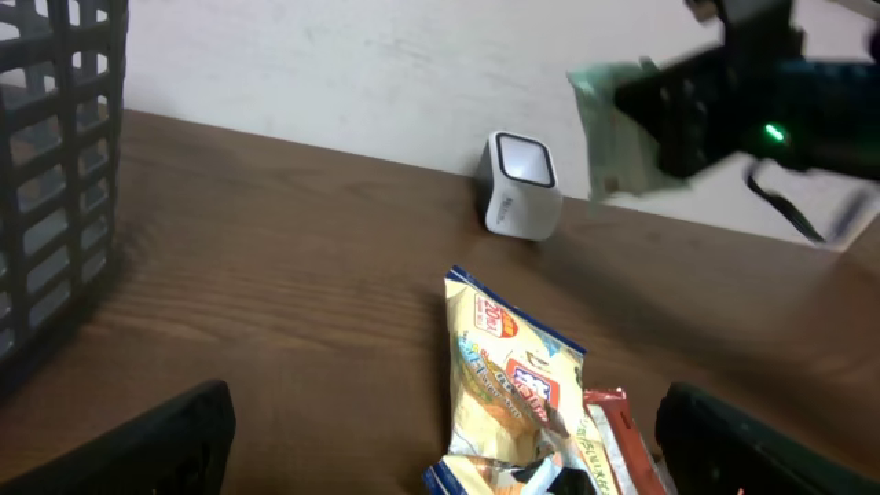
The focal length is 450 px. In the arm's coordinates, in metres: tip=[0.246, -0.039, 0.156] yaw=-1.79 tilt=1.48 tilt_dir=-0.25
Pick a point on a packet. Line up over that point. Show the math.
Packet: at (615, 131)
Spot straight below the gripper: below the image
Offset right in the image ≈ 0.137 m
Offset up in the image ≈ 0.282 m
Image right, in the arm's axes = (cos(yaw), sin(yaw)) = (cos(-1.79), sin(-1.79)) = (-0.217, -0.976)
Image up, in the arm's axes = (-sin(yaw), cos(yaw)) = (0.976, -0.217)
Move = offset right · image right + offset up · image up = 0.137 · (-0.217, -0.976) + 0.282 · (0.976, -0.217) = (0.246, -0.195) m
Goal = tip + move = (0.246, -0.039) + (0.246, -0.195) = (0.492, -0.234) m
Length of the move = √(0.246² + (-0.195)²) = 0.314 m
Lined up already (within 0.02 m)? 0.314 ≥ 0.02, so no
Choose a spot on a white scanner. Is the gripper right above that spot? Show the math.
White scanner: at (520, 186)
Spot straight below the gripper: below the image
Offset right in the image ≈ 0.117 m
Offset up in the image ≈ 0.394 m
Image right, in the arm's axes = (cos(yaw), sin(yaw)) = (cos(-1.79), sin(-1.79)) = (-0.217, -0.976)
Image up, in the arm's axes = (-sin(yaw), cos(yaw)) = (0.976, -0.217)
Move = offset right · image right + offset up · image up = 0.117 · (-0.217, -0.976) + 0.394 · (0.976, -0.217) = (0.359, -0.200) m
Goal = tip + move = (0.246, -0.039) + (0.359, -0.200) = (0.605, -0.239) m
Length of the move = √(0.359² + (-0.200)²) = 0.411 m
Lined up (within 0.02 m)? 0.411 ≥ 0.02, so no
